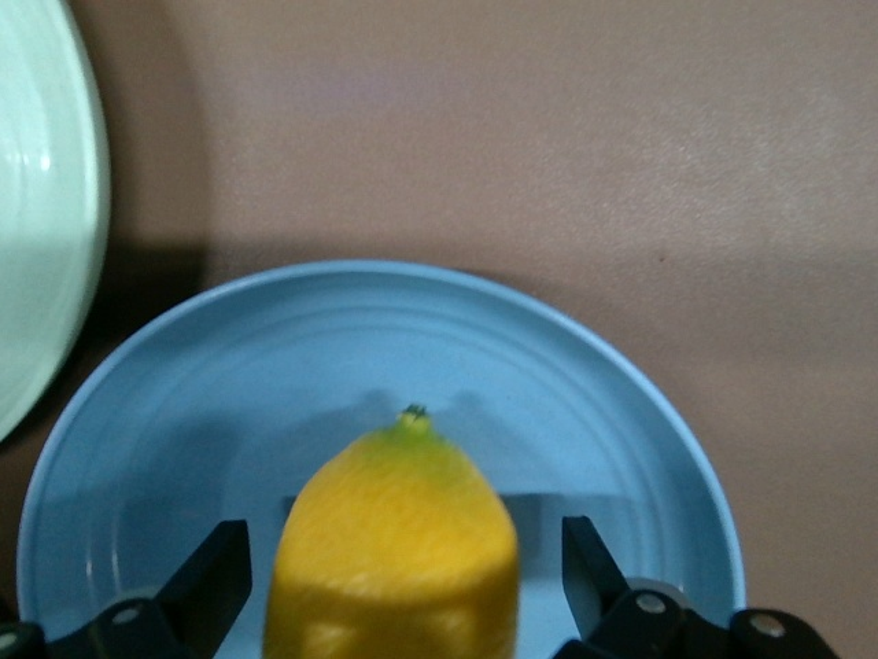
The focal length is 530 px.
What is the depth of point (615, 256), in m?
0.151
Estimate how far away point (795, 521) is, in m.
0.162
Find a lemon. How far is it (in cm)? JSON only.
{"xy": [398, 559], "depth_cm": 10.9}
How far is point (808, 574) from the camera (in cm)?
16.5
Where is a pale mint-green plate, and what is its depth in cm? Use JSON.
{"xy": [52, 136], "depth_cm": 14.4}
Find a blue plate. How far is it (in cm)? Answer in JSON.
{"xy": [206, 422], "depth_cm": 15.9}
